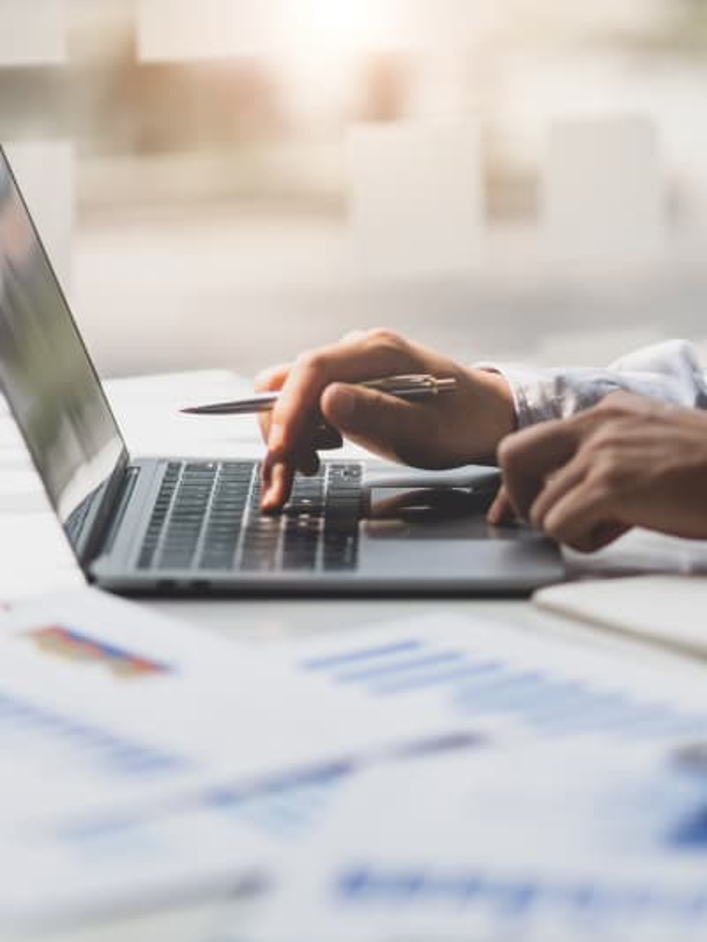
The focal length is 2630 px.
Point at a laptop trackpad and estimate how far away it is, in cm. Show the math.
Position in the image: (433, 515)
Edges: (370, 511), (531, 532)
Apparent size = √((531 − 370)² + (532 − 511)²) = 162 px
Physical size ≈ 7.4 cm
Distance = focal length × physical size ÷ apparent size = 2630 × 7.4 ÷ 162 = 120.1 cm
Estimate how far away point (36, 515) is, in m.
1.27
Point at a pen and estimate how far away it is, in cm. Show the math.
Position in the image: (386, 384)
Edges: (184, 412), (456, 384)
Apparent size = √((456 − 184)² + (412 − 384)²) = 273 px
Physical size ≈ 13.4 cm
Distance = focal length × physical size ÷ apparent size = 2630 × 13.4 ÷ 273 = 129.1 cm
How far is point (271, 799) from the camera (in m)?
0.84
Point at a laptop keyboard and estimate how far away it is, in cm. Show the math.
Position in the image: (239, 527)
Edges: (149, 524), (359, 518)
Apparent size = √((359 − 149)² + (524 − 518)²) = 210 px
Physical size ≈ 9.4 cm
Distance = focal length × physical size ÷ apparent size = 2630 × 9.4 ÷ 210 = 117.7 cm
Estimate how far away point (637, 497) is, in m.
1.10
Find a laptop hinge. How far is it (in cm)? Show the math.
Position in the image: (103, 511)
Edges: (80, 562), (126, 453)
Apparent size = √((126 − 80)² + (562 − 453)²) = 118 px
Physical size ≈ 5.3 cm
Distance = focal length × physical size ÷ apparent size = 2630 × 5.3 ÷ 118 = 118.1 cm
